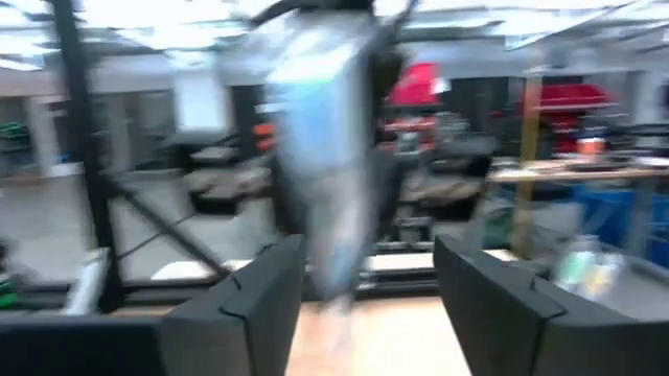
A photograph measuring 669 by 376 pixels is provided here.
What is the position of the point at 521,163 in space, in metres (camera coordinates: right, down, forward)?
(1.275, -0.179, 2.312)

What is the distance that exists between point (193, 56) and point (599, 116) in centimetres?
498.2

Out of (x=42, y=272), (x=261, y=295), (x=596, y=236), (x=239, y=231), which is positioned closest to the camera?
(x=261, y=295)

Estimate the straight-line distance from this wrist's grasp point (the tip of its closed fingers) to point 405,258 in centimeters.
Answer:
61.5

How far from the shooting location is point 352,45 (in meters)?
0.17

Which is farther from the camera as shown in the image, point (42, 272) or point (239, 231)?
point (239, 231)

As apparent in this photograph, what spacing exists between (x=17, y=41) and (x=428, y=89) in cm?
527.5

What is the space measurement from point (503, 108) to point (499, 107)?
0.06m

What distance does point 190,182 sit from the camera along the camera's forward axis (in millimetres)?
192

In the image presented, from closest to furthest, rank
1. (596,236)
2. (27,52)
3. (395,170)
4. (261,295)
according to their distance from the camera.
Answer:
1. (261,295)
2. (395,170)
3. (596,236)
4. (27,52)

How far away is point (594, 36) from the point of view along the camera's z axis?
4.41m

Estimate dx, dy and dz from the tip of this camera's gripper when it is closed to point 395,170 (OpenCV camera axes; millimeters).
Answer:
(21, -28, 70)

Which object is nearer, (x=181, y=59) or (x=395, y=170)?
(x=395, y=170)

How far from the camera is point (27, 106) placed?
4.42 metres

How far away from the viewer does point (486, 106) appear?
4444 mm

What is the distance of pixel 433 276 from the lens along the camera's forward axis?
0.60 m

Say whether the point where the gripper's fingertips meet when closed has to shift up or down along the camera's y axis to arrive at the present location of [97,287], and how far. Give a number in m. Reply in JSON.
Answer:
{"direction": "down", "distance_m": 0.139}

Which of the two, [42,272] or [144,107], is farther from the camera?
[144,107]

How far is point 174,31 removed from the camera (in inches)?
170.92

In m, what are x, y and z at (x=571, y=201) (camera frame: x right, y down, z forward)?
(1.932, 0.096, 2.746)

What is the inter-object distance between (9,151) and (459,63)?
6174 mm

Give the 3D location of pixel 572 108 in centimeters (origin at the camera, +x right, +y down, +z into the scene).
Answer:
(262.3, -90.3, 370.8)

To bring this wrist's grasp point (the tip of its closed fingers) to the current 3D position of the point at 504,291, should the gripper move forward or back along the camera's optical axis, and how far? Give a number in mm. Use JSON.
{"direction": "back", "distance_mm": 41}

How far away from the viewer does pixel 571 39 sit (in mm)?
4481

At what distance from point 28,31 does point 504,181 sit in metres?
5.77

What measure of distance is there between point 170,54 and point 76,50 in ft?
15.06

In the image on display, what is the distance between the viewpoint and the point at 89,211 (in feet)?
1.73
